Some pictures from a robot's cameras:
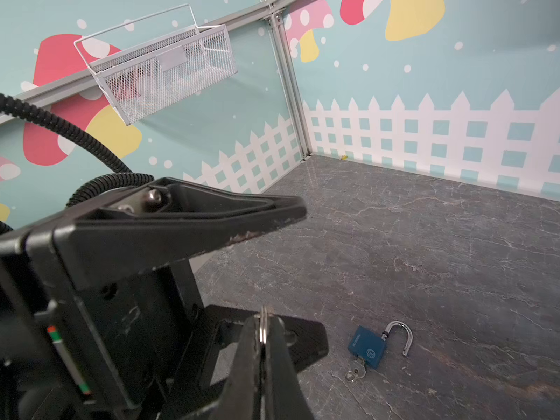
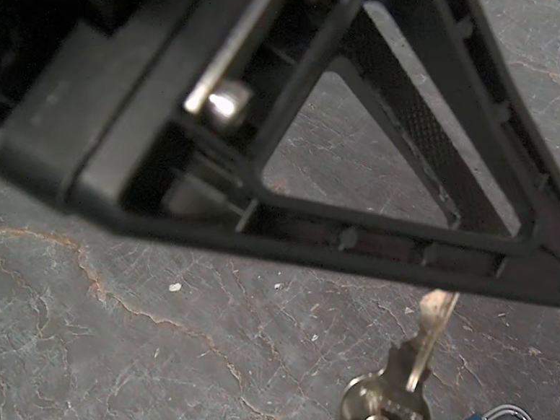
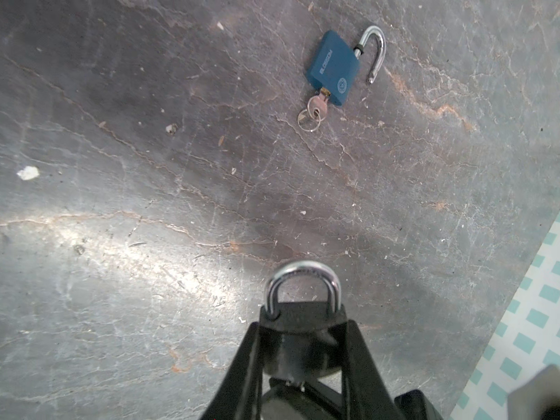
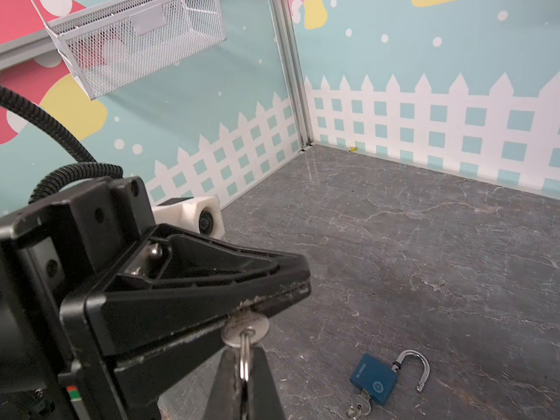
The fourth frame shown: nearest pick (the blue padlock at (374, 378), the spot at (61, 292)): The spot at (61, 292)
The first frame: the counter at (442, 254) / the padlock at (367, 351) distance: 20.1 centimeters
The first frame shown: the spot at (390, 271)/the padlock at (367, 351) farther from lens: The spot at (390, 271)
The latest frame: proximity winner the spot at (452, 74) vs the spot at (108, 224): The spot at (108, 224)
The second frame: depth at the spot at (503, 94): 8.0 centimeters
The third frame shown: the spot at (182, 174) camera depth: 16.4 centimeters
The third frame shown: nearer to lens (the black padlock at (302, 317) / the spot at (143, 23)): The black padlock at (302, 317)
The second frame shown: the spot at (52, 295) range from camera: 37.8 centimeters
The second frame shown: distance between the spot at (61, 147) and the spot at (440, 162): 8.1 centimeters
